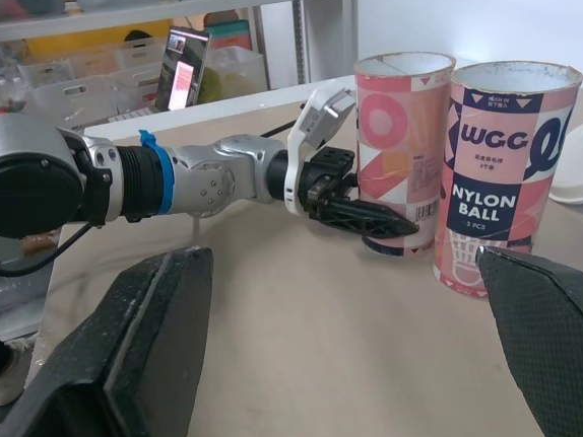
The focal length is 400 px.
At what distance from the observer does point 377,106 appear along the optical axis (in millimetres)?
254

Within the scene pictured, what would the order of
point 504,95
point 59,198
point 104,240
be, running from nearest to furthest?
point 504,95 < point 59,198 < point 104,240

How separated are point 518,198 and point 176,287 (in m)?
0.21

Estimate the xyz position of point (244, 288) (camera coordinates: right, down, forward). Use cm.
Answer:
(-3.6, 5.3, 30.3)

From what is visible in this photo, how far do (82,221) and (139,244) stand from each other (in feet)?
0.24

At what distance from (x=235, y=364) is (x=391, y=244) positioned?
0.487 ft

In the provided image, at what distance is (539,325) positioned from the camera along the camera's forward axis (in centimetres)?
7.5

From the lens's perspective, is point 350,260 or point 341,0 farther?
point 341,0

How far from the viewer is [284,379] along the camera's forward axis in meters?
0.23

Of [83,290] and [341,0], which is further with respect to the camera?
[341,0]

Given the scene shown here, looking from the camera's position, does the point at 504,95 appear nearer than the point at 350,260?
Yes

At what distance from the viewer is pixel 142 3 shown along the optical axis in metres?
0.92

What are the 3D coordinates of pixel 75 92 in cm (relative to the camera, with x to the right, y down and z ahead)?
(-54.9, -32.1, 102.5)

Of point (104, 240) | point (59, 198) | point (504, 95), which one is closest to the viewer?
point (504, 95)

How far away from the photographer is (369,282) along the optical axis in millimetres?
295

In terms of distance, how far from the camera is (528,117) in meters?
0.20

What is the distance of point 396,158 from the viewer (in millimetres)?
271

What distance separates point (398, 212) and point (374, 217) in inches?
0.74

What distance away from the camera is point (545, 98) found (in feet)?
0.63

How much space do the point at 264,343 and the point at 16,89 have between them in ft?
3.46

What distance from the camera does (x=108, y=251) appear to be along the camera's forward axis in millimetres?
361

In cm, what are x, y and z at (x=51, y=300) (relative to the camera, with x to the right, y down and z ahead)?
(-18.8, 6.4, 31.4)

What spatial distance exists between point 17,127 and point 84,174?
48 mm
